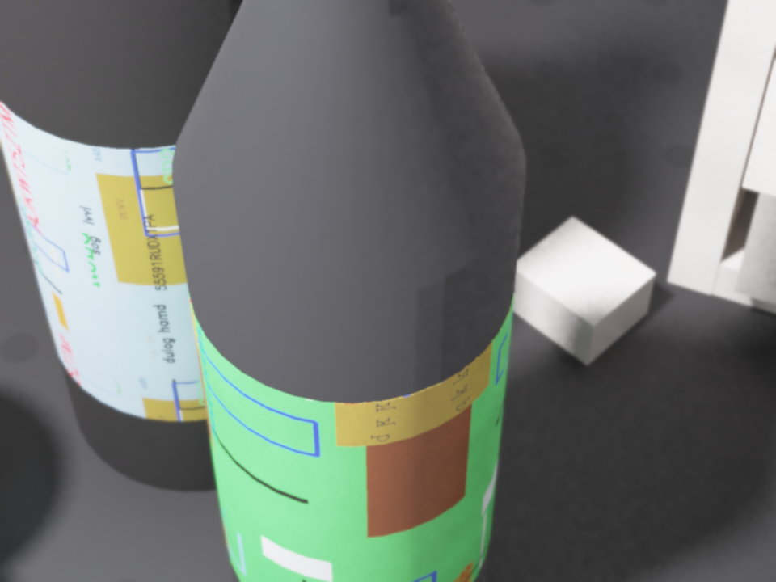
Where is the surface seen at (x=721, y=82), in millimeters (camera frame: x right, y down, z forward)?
(104, -65, 475)

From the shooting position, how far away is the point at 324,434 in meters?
0.340

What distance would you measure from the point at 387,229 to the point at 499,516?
21.0 cm

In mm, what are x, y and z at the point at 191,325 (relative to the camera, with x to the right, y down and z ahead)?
(-55, 10, 427)

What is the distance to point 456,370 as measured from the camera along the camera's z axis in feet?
1.100

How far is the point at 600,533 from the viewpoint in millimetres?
483

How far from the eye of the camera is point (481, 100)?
305mm

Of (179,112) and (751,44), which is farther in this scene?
(751,44)

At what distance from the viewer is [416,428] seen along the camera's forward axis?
1.126 ft

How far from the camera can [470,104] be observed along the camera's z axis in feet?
0.987

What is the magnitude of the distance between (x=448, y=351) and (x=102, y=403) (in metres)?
0.174

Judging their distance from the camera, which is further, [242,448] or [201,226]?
[242,448]

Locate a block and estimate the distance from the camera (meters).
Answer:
(581, 290), 0.519 meters

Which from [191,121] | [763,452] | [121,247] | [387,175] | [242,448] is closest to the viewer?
[387,175]

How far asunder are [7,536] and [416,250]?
0.236 meters

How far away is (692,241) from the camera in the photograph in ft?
1.740

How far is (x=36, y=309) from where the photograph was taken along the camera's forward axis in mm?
541

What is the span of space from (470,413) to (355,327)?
5.4 centimetres
